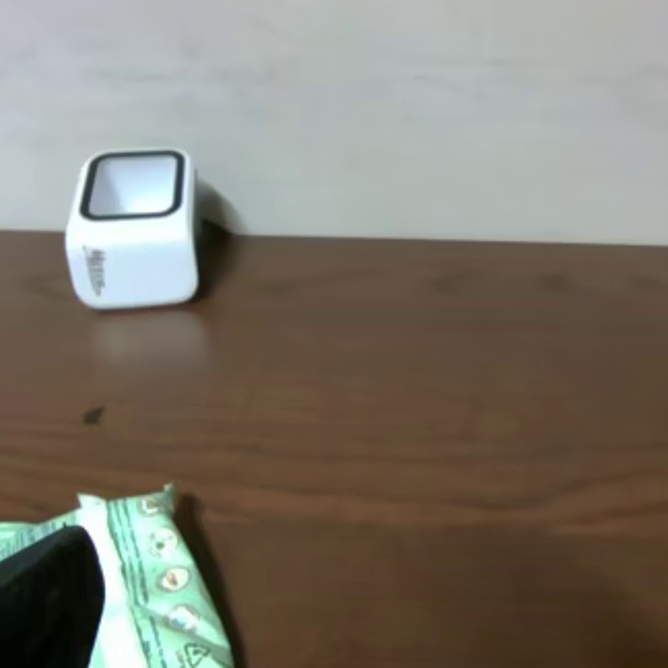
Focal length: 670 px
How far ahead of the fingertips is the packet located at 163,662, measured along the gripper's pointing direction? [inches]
3.6 in
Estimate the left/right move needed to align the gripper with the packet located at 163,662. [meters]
left: 0.092 m
